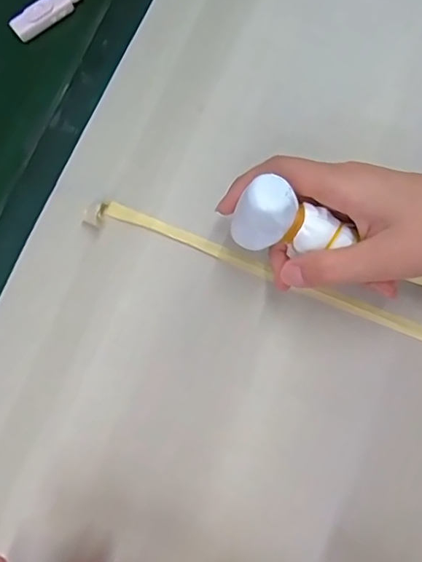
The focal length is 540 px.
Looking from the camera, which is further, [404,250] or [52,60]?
[52,60]

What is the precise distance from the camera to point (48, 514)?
0.339m

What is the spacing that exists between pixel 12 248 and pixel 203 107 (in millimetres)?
161

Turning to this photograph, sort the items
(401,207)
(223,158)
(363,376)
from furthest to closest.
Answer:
(223,158), (363,376), (401,207)

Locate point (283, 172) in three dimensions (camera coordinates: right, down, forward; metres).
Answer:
(0.041, -0.063, 0.298)

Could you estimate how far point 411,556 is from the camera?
32.5cm

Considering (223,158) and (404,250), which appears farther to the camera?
(223,158)

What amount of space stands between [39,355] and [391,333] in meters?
0.220

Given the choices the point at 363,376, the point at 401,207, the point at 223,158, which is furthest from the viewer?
the point at 223,158

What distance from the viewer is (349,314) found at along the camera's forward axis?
34.2cm

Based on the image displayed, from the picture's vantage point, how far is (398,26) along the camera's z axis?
0.376 meters

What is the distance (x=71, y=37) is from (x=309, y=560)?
0.382 metres

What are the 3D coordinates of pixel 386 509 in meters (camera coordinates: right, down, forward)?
(0.106, 0.134, 0.328)

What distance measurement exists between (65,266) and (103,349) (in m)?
0.058

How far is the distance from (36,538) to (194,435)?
104mm

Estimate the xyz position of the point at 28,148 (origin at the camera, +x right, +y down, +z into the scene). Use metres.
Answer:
(-0.127, -0.095, 0.384)

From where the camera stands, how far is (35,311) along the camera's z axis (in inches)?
13.94

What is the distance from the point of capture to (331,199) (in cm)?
29.1

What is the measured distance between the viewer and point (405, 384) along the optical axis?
1.086ft

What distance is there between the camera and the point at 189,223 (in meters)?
0.363

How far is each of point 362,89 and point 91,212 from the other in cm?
21.5

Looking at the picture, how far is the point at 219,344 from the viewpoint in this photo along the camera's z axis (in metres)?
0.345

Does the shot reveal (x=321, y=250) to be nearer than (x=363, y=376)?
Yes
